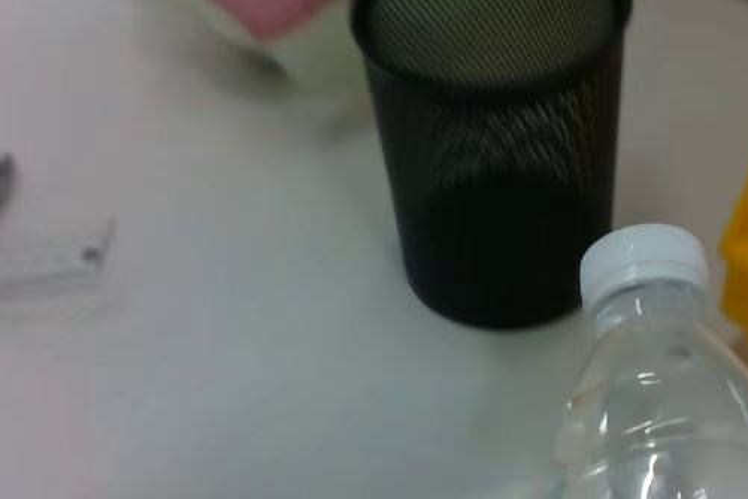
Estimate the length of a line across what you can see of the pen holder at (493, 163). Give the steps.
Actual size ≈ 7.4 cm
Edge pixels: (385, 163), (615, 163)
Size in the image = 615 - 385 = 230 px
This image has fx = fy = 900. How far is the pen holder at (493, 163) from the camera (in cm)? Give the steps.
Depth = focal length · actual size / size in the image = 900 · 7.4 / 230 = 29.0 cm
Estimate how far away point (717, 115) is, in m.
0.39
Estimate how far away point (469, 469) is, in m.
0.29
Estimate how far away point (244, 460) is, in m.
0.30
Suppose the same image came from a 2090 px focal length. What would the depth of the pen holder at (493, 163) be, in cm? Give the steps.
Depth = focal length · actual size / size in the image = 2090 · 7.4 / 230 = 67.2 cm
